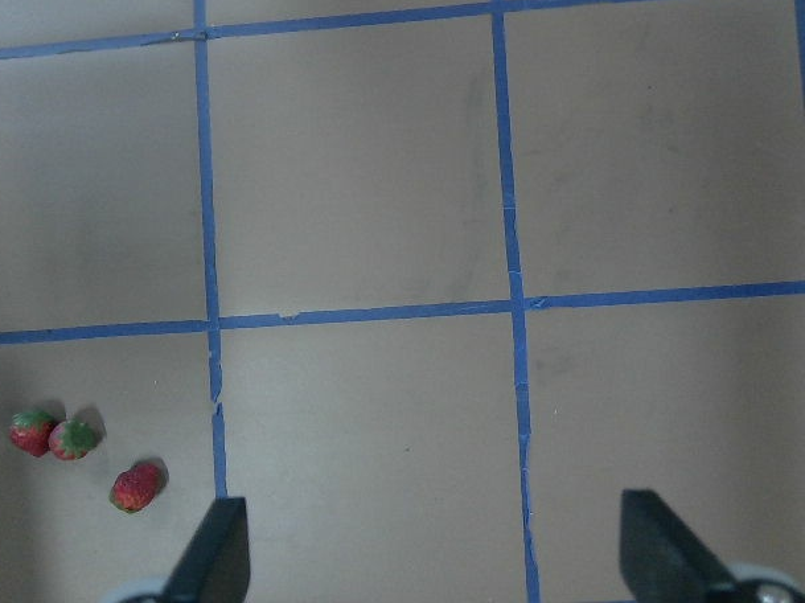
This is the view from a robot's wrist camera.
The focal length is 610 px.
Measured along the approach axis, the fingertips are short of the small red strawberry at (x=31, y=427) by 30.6 cm.
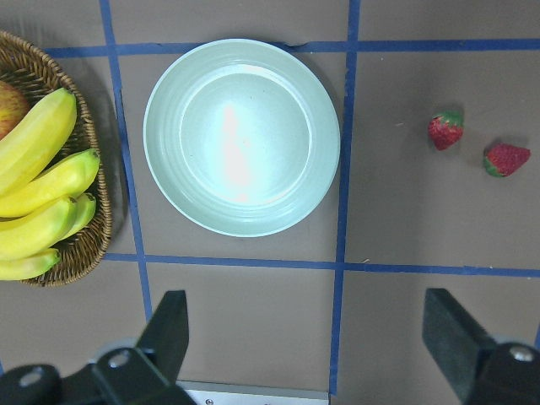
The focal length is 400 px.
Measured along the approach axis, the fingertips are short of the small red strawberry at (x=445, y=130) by 22.7 cm.
